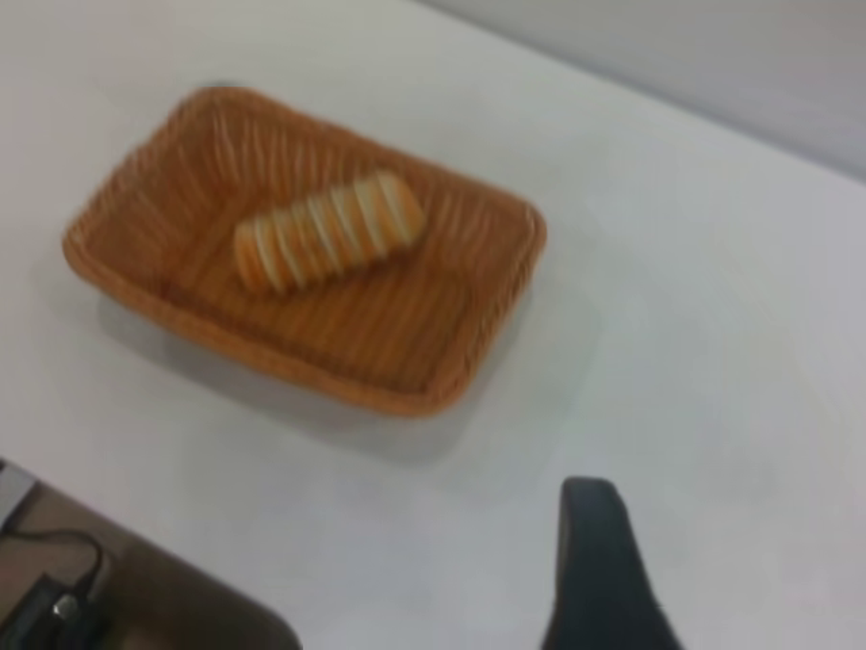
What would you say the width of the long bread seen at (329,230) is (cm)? Roughly 6.3cm.
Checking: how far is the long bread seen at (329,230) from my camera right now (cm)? Roughly 60.1cm.
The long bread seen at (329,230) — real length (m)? Roughly 0.141m.
